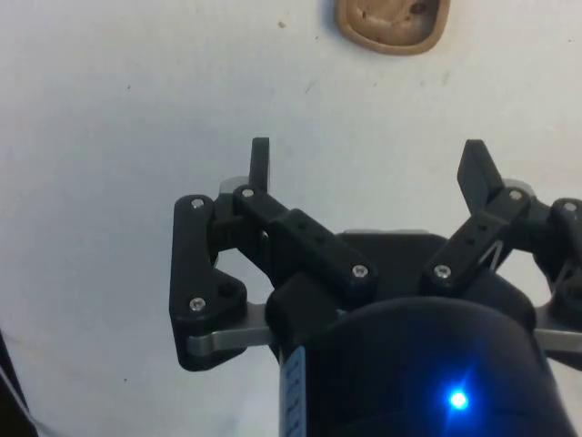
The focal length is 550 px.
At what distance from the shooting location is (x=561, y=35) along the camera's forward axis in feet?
1.274

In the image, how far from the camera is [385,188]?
1.525 ft

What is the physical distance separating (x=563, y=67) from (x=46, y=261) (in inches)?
18.39

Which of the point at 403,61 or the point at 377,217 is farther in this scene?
the point at 377,217

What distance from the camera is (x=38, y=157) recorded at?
1.509 ft

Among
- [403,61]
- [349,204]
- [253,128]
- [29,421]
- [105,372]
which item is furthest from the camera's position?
[29,421]

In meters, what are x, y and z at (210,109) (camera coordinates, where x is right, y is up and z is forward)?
(-0.064, 0.092, 0.429)

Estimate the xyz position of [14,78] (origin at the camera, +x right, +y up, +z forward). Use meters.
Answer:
(-0.211, 0.113, 0.422)

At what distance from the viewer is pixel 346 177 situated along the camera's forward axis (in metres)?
0.460

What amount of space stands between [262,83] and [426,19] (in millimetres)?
124

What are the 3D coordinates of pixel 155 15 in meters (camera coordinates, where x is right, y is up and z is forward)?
(-0.096, 0.149, 0.391)

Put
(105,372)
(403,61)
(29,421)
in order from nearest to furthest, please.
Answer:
1. (403,61)
2. (105,372)
3. (29,421)

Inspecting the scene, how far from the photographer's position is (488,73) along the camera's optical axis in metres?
0.406

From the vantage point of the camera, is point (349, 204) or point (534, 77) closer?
point (534, 77)

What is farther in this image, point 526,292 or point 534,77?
point 526,292

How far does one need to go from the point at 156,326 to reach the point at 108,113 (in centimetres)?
23.2

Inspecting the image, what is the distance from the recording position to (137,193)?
47.6 centimetres

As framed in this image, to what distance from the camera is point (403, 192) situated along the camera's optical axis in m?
0.467

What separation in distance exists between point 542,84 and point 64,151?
375 mm

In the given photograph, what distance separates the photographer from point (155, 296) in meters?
0.544

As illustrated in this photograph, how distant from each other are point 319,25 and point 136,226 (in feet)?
0.778

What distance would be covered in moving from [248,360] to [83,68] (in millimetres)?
335

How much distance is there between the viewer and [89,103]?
431mm
